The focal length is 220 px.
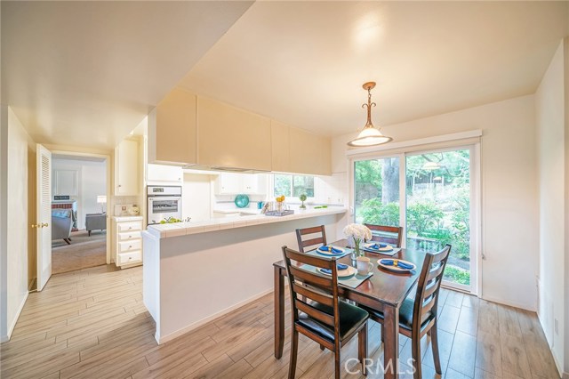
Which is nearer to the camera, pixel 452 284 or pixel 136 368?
pixel 136 368

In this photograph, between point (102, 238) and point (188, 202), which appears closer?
point (188, 202)

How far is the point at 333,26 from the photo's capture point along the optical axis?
1.37 meters

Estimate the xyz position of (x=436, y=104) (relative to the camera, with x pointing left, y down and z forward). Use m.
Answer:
(-1.85, -1.03, 2.63)

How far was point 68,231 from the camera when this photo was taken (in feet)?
17.7

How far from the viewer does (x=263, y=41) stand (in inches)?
58.8

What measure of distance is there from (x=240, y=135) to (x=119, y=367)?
2.39 m

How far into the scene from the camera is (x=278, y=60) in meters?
1.72

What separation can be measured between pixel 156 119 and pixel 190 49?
1.00 m

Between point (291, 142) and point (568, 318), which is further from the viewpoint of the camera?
point (291, 142)

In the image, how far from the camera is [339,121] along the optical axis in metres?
3.25

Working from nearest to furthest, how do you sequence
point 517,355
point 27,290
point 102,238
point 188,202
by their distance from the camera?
point 517,355
point 27,290
point 188,202
point 102,238

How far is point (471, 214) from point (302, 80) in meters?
2.73

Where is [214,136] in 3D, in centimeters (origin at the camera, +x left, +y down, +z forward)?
(78, -59, 242)

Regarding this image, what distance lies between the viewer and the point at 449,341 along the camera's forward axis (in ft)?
6.34

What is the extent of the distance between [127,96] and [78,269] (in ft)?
12.0

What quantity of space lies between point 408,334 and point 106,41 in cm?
254

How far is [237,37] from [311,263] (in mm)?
1549

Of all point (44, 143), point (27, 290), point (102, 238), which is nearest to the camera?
point (27, 290)

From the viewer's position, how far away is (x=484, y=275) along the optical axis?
2.66 m

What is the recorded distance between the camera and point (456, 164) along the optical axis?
115 inches

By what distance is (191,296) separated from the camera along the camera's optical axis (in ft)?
7.00

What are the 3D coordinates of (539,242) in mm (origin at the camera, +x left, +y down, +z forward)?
(-2707, 562, 2301)
